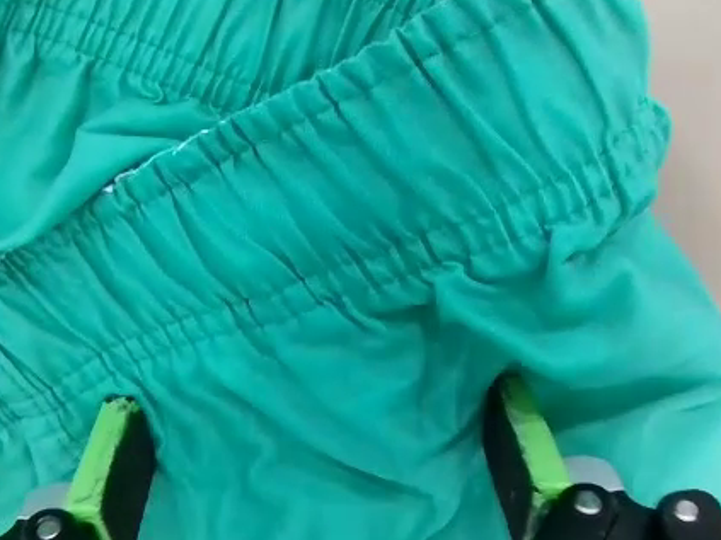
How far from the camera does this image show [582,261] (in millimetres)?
106

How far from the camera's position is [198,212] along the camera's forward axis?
4.26 inches

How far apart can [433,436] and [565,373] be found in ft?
0.094

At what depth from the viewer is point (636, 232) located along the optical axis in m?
0.108

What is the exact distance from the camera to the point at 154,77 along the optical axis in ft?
0.367

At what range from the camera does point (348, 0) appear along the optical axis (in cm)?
11.2

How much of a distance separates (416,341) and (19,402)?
8.8cm

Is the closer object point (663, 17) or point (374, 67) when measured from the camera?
point (374, 67)

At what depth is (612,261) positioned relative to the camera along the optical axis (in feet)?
0.350

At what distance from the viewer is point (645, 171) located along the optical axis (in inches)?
4.02

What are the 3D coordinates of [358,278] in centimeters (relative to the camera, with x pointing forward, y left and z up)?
(11.1, 0.0, -0.2)

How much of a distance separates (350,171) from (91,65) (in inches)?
2.20

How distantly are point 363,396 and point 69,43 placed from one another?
3.54 inches

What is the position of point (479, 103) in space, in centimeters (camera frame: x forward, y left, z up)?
(9.7, -1.9, 2.7)

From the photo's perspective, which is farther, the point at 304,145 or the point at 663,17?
the point at 663,17

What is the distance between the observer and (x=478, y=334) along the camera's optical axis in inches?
4.38

